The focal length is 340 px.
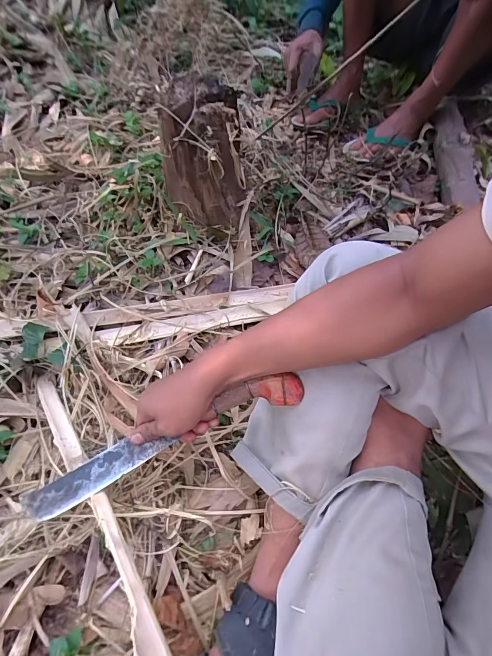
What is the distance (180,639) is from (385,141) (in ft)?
3.207

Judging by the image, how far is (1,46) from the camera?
1117 millimetres

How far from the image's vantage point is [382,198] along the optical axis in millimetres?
755

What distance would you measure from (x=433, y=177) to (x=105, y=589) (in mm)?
942

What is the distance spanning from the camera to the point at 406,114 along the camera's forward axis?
0.804m

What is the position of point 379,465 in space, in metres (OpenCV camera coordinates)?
(0.149, 0.153, 0.382)

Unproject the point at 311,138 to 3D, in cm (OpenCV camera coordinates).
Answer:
(15.9, -45.8, 82.9)

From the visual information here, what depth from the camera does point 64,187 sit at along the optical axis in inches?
33.05

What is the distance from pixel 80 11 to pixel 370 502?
1.737 meters

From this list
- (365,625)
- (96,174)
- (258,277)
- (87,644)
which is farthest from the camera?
(96,174)

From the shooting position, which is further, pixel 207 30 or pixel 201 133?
pixel 207 30

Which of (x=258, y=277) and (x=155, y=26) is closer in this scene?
(x=258, y=277)

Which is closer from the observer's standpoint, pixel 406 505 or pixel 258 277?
pixel 406 505

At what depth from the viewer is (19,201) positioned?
30.60 inches

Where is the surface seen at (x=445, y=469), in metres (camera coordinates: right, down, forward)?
(0.277, 0.196, 0.475)

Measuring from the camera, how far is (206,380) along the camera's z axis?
13.93 inches

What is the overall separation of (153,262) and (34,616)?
1.729 ft

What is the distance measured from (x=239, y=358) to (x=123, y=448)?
7.40 inches

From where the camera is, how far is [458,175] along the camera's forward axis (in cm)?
70.4

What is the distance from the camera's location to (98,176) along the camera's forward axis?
816 millimetres

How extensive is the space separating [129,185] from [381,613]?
2.444ft

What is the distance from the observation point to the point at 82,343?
59.1 centimetres

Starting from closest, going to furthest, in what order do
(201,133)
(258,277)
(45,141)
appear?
(201,133), (258,277), (45,141)
